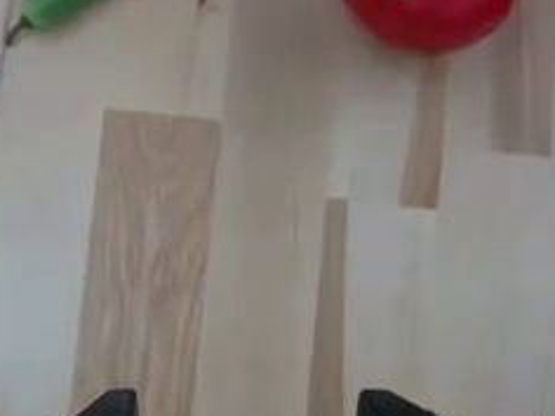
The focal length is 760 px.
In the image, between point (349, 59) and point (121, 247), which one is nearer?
point (121, 247)

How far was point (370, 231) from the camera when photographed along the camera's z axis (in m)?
0.307

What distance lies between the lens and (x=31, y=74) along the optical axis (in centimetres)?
30.0

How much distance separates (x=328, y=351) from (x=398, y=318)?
3.1 centimetres

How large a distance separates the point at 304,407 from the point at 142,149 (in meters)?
0.119

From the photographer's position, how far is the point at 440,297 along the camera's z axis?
30.6 cm

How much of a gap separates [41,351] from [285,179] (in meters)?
0.116

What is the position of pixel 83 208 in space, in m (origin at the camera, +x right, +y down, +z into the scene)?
(-0.076, 0.000, 0.293)

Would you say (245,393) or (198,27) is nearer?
(245,393)

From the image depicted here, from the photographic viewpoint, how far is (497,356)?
0.305 meters

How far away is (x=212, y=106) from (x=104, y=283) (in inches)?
3.22

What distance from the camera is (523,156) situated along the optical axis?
1.055 feet

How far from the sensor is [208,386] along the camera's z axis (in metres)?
0.287

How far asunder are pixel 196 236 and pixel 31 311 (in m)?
0.070

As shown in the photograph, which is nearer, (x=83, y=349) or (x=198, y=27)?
(x=83, y=349)

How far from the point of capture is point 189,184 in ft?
0.986

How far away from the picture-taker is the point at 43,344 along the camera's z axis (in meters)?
0.281

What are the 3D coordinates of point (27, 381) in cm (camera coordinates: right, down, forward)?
(-9.6, 6.6, 27.7)

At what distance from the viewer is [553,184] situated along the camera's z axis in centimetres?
32.1

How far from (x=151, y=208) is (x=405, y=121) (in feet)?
0.350

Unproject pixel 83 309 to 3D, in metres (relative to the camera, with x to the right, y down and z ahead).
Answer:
(-0.075, 0.039, 0.286)
